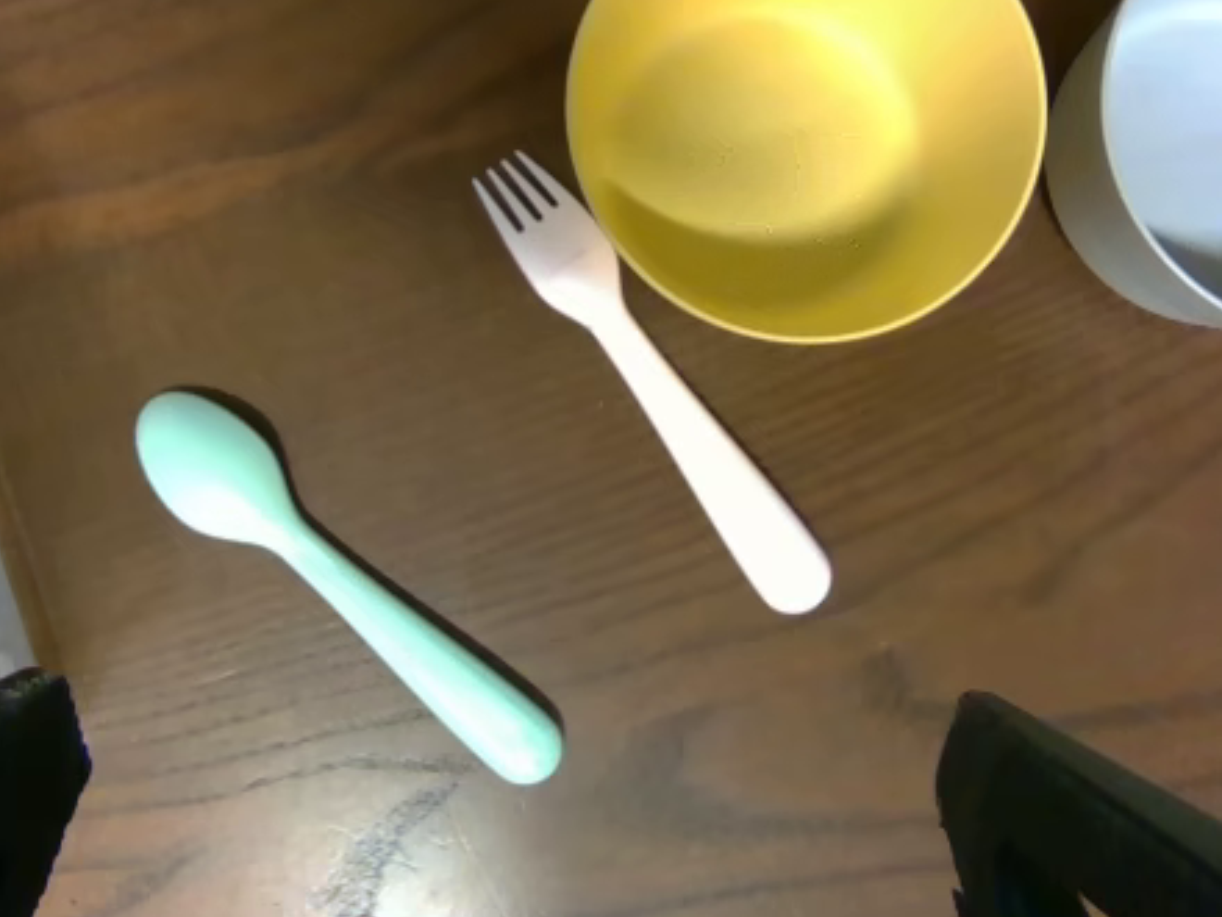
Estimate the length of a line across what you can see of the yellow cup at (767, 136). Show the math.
True span: about 11.8 cm
Edges: (570, 136), (1042, 136)
Apparent span = 1042 - 570 = 472 px
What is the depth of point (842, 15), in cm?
26.1
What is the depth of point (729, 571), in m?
0.265
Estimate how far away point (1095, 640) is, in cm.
26.3
